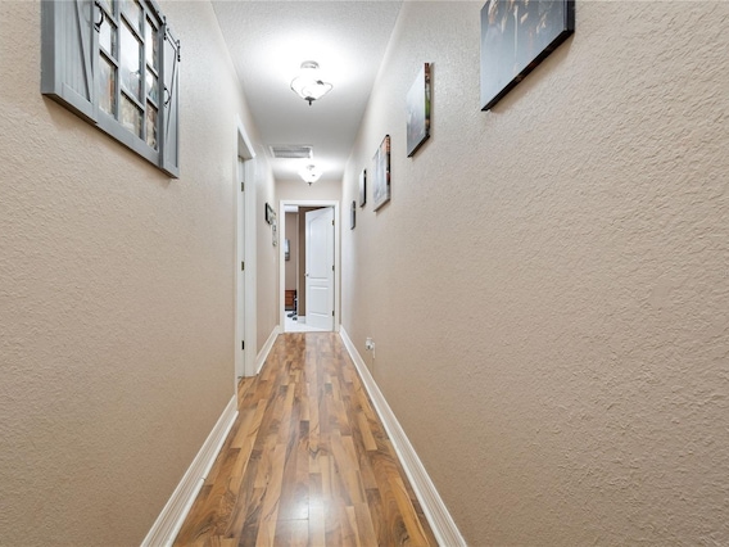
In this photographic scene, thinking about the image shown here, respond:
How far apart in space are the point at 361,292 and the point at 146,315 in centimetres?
266

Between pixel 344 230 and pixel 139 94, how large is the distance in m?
4.40

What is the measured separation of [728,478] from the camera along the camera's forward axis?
0.48 meters

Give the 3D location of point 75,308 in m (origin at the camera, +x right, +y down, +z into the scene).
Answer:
(-0.67, 0.08, 0.85)

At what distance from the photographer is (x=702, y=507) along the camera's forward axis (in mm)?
504

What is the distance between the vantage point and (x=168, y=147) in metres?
1.39

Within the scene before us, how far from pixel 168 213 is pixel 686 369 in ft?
5.13

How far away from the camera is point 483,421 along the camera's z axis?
1.13m

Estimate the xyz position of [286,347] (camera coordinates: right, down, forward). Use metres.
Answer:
(-1.03, 0.98, 4.92)

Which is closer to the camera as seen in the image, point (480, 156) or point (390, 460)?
point (480, 156)

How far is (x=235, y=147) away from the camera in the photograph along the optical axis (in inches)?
107

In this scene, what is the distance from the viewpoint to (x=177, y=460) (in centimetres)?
152

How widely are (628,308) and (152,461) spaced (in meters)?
1.46

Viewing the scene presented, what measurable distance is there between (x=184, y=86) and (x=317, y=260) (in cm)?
490

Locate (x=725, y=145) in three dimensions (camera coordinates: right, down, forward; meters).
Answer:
(0.45, -0.16, 0.48)

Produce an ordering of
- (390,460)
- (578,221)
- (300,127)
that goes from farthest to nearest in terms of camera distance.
(300,127) > (390,460) > (578,221)

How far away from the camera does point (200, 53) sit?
6.21ft

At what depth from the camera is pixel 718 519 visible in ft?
1.60

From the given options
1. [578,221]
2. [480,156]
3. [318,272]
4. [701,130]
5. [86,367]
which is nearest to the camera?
[701,130]

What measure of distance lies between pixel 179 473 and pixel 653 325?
67.5 inches

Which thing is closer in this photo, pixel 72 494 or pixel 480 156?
pixel 72 494

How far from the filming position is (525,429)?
913 millimetres

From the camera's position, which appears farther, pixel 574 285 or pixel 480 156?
pixel 480 156
